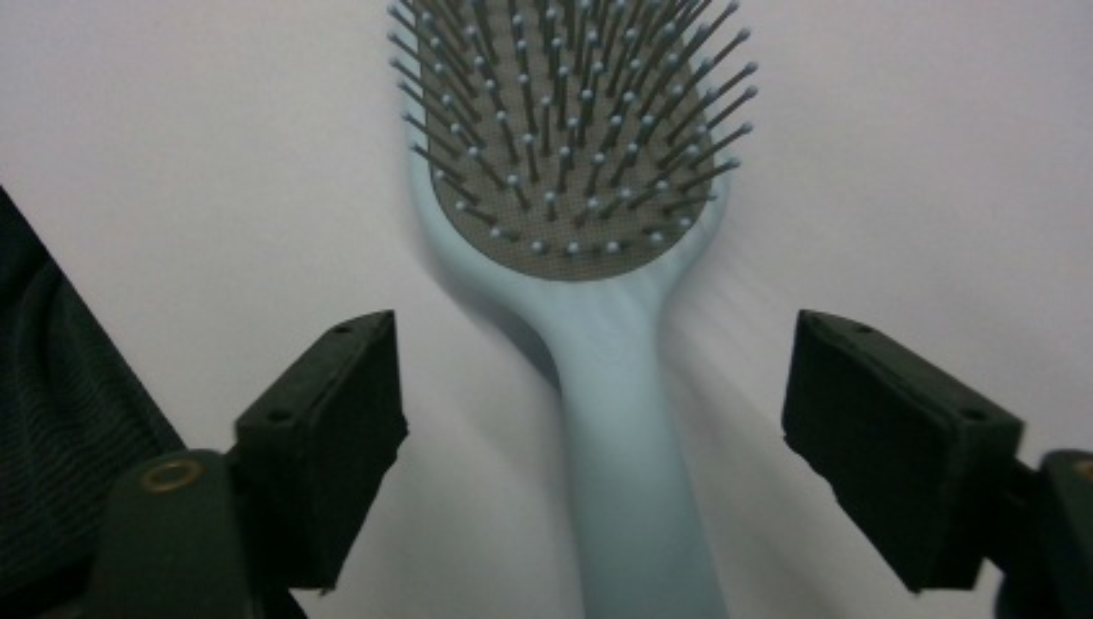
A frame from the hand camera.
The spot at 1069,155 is 0 mm above the work surface.
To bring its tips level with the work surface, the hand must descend 36 mm.
